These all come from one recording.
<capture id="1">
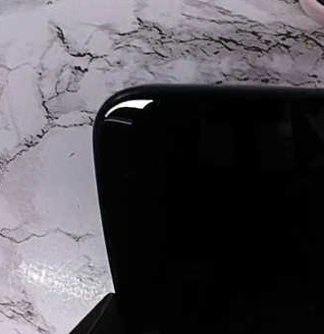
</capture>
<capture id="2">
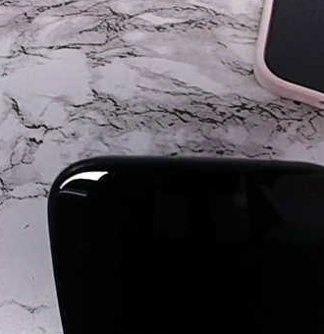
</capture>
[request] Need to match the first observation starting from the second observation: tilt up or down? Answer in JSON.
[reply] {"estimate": "down"}
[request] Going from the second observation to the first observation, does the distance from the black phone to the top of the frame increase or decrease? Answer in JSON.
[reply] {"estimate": "decrease"}
